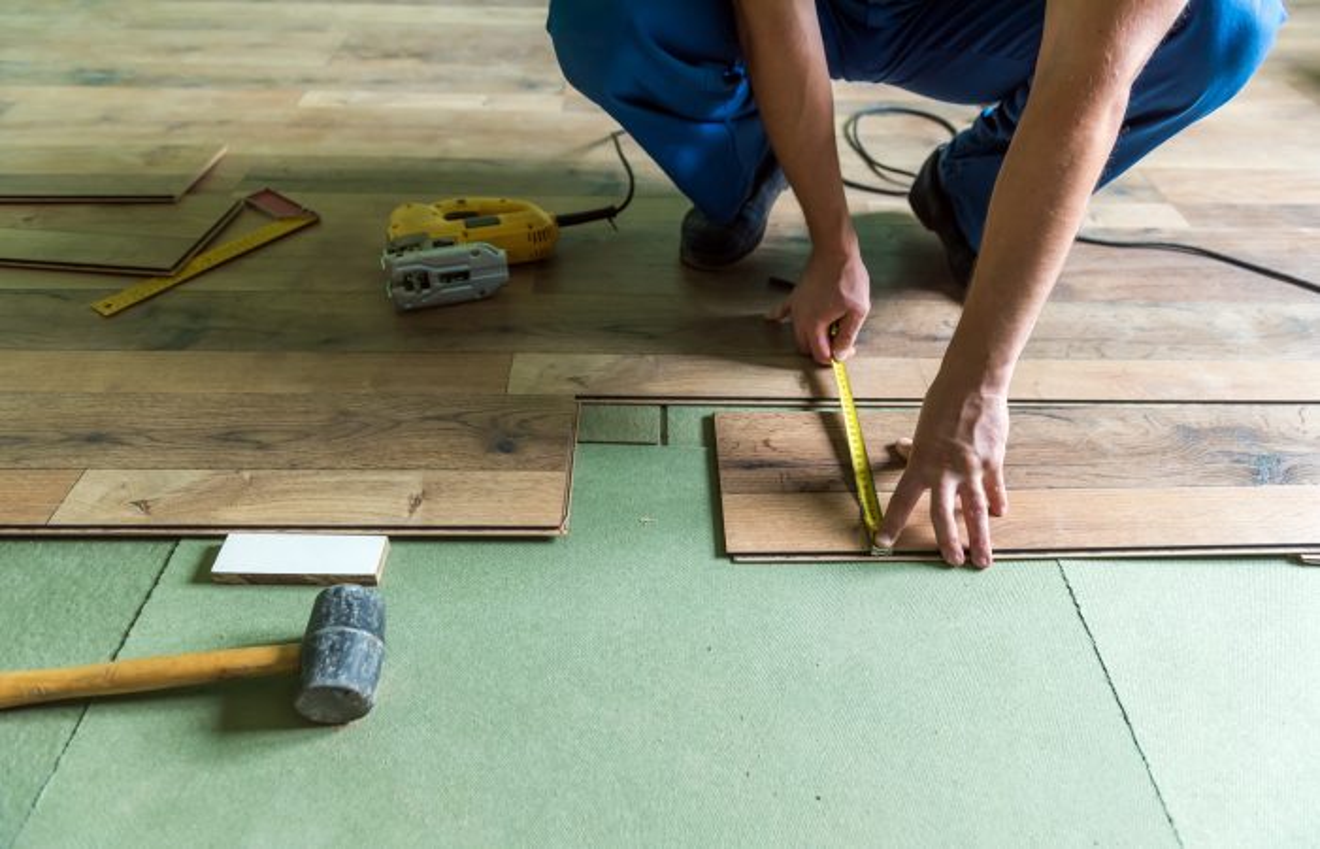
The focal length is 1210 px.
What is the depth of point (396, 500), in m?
1.389
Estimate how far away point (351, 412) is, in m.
1.499
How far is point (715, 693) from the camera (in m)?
1.231
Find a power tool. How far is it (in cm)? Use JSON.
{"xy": [474, 244], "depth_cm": 166.7}
